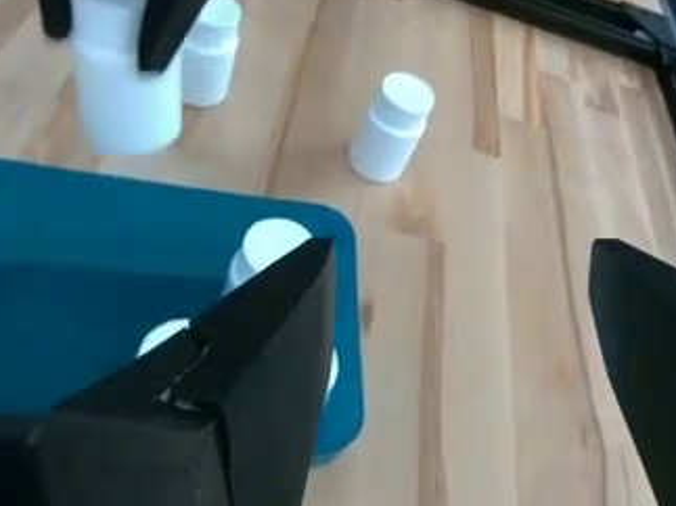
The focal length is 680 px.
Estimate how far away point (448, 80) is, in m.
0.579
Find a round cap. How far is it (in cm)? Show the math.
Location: (402, 103)
Opposite edges: (380, 91), (428, 112)
Span in pixels = sqrt((428 - 380)**2 + (112 - 91)**2) = 52 px
Physical span ~ 3.3 cm
Distance from the camera = focal length * physical span / span in pixels = 680 * 3.3 / 52 = 43.2 cm
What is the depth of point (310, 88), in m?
0.512
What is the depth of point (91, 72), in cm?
25.4
